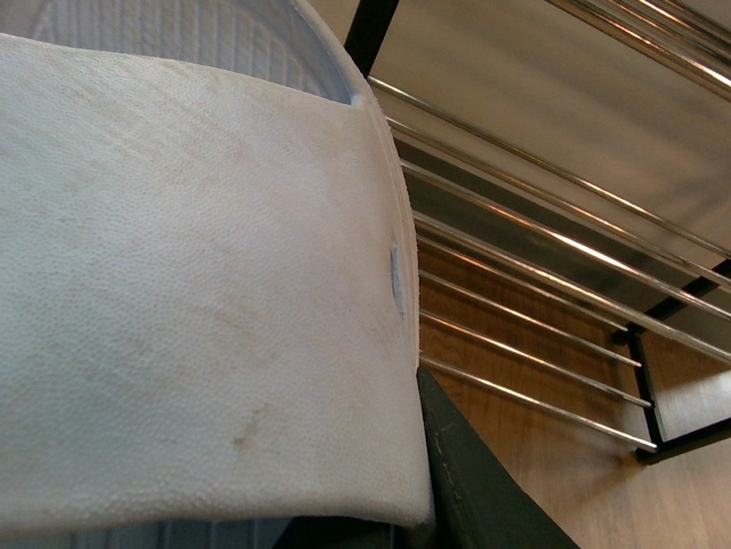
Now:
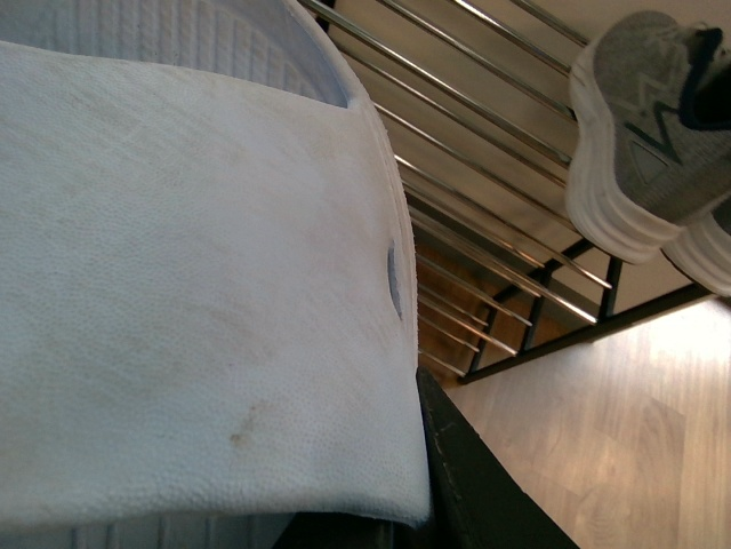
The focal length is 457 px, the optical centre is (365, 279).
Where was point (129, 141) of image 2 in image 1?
moved
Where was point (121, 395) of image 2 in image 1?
moved
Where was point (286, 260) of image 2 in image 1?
moved
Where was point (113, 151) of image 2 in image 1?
moved
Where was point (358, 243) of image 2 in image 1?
moved
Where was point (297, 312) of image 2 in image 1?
moved
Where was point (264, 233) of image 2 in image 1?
moved
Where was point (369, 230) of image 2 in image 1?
moved
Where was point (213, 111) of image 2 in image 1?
moved
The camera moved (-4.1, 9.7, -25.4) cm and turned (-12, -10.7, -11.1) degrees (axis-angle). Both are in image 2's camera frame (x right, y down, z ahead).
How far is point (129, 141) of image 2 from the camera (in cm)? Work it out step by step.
Match in image 1: it moved, so can't triangulate
Depth ≈ 6.3 cm
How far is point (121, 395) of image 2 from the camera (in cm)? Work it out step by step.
Match in image 1: it moved, so can't triangulate
Depth ≈ 5.4 cm
